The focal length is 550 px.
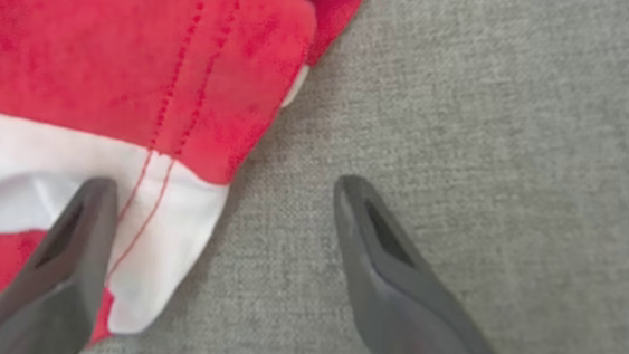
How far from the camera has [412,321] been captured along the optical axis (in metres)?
0.08

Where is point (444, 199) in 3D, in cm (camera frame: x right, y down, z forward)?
(2.1, 0.4, 9.6)

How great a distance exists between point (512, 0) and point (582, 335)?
57 mm

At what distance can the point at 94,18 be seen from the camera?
0.08 m

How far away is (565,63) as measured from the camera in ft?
0.32

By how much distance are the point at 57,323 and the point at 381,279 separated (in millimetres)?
46

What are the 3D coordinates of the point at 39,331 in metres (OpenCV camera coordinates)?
(-0.036, 0.020, 0.069)

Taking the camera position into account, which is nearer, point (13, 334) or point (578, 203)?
point (13, 334)

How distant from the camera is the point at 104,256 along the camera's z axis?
0.09 meters

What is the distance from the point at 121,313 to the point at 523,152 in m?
0.08

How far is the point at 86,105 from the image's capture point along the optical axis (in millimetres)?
87

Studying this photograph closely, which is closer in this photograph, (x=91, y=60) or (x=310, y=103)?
(x=91, y=60)

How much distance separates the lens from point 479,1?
0.10 meters

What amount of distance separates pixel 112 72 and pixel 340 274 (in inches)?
2.03

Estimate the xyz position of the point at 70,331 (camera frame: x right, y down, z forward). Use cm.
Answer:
(-3.5, 2.2, 7.7)

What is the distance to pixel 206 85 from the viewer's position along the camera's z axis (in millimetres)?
89

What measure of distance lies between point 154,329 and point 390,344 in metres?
0.05

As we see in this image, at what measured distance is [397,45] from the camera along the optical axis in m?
0.10

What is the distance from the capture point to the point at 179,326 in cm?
10.4

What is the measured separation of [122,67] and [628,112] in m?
0.08
